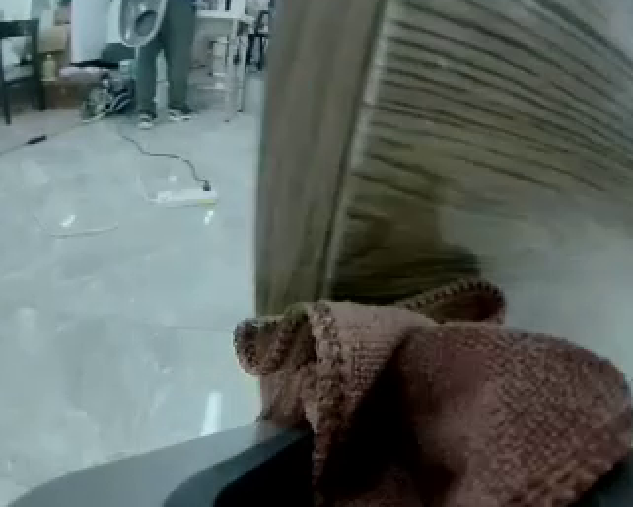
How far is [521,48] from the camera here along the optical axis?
2.23 inches

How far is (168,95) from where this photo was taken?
6.661 feet

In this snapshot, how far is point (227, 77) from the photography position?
2.269 m

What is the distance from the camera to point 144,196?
47.05 inches

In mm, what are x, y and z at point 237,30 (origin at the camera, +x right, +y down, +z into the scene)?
(-682, -1746, 2082)

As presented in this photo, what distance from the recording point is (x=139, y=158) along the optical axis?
1.489 m

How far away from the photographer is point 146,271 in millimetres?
870

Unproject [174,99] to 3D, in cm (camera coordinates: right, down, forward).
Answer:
(-108.4, -113.3, 206.5)

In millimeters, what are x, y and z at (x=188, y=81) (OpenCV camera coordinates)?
(-982, -1258, 2036)

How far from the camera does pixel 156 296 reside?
801 millimetres

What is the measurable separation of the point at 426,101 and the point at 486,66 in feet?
0.061

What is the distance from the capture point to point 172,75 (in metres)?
1.943

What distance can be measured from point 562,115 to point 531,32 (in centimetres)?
3.1

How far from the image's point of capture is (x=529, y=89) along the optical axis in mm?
65
